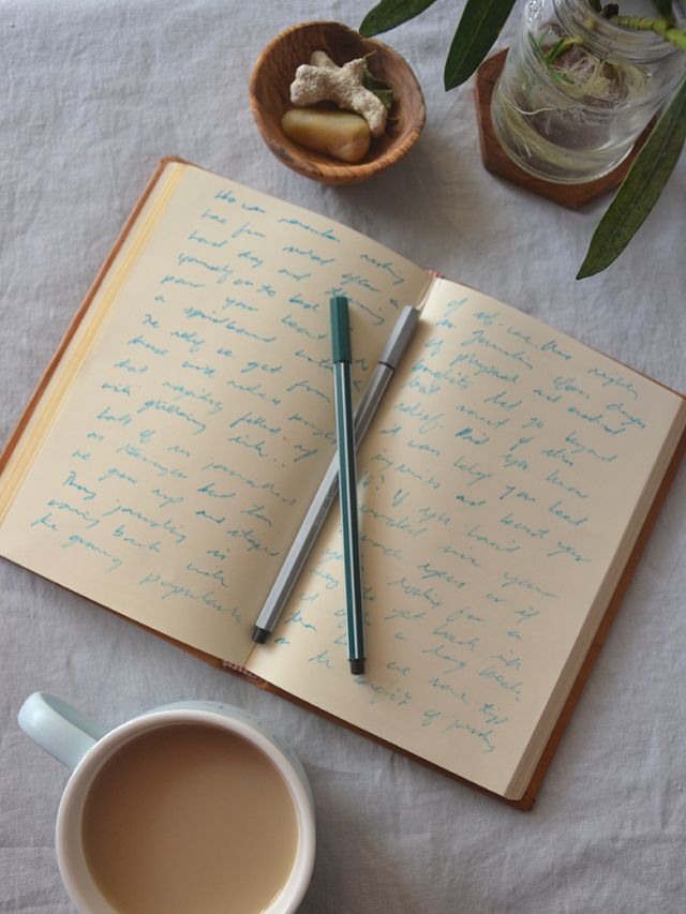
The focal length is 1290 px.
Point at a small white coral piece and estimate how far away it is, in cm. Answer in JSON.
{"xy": [338, 89], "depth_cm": 58.2}
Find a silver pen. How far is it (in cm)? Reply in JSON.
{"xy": [330, 479], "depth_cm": 57.0}
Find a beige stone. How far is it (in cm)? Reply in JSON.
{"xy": [328, 132], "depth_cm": 58.3}
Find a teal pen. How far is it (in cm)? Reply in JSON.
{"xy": [346, 479], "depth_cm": 56.1}
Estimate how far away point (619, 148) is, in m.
0.58
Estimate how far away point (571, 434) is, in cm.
57.8
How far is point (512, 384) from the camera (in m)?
0.58
